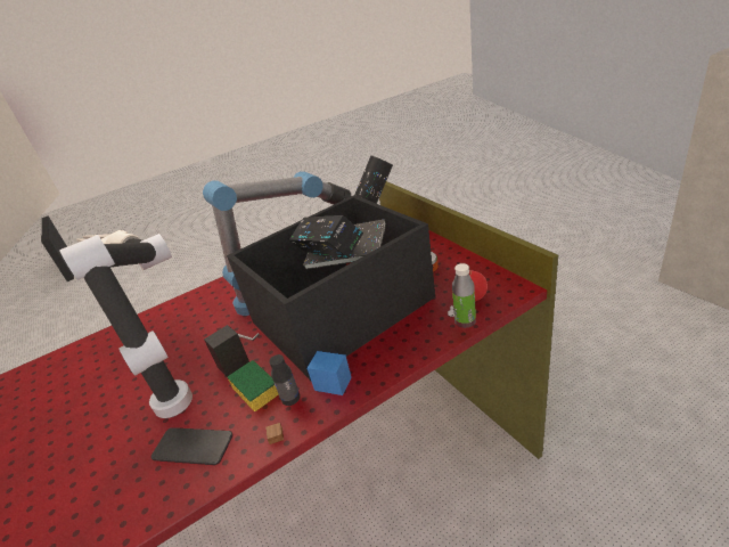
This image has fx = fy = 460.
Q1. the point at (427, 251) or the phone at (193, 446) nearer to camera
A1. phone at (193, 446)

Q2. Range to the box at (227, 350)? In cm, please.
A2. 106.1

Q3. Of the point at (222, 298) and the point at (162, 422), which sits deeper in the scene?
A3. point at (222, 298)

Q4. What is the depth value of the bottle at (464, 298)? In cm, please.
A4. 103.9

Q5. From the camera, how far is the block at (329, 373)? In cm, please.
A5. 95.0

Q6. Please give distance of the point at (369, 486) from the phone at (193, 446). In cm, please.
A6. 82.3

